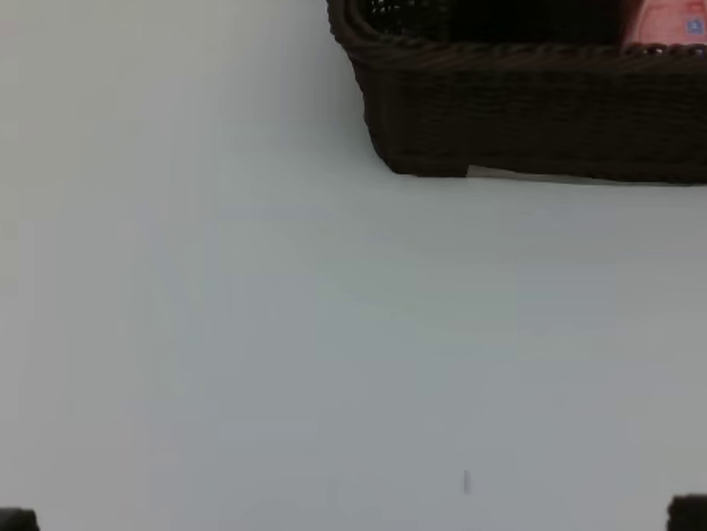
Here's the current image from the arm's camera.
What is the direct line distance between the spot at <371, 416> and the dark basket at <567, 109> (millimeters)?
189 mm
What is the direct line distance between the spot at <11, 351> and the spot at <612, 262> (millimeters)?
310 mm
What is the direct line distance between the spot at <335, 313> and the spot at <528, 433> (millimeters)?
112 mm
